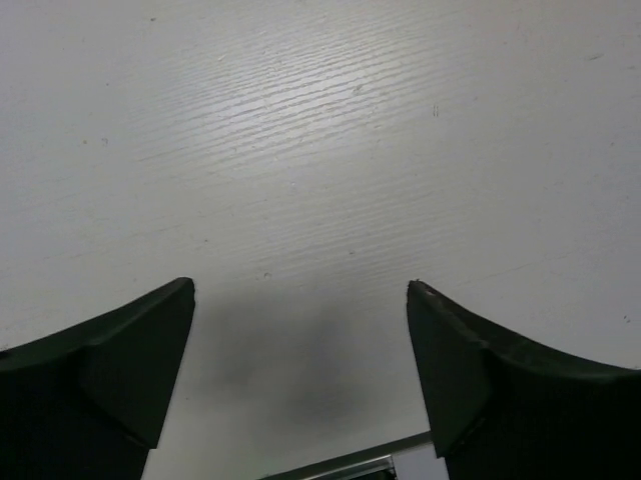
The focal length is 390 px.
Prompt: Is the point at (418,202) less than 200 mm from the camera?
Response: no

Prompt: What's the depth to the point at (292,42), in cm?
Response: 22.7

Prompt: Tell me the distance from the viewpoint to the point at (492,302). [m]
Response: 0.253

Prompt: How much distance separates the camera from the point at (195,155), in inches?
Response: 9.2

